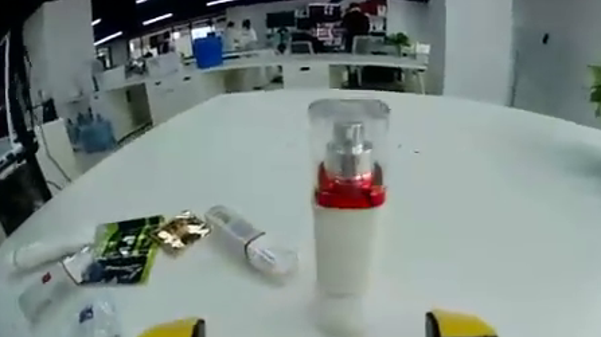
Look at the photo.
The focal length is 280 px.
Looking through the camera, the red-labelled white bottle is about 0.130 m away.
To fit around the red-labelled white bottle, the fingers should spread 0.035 m.
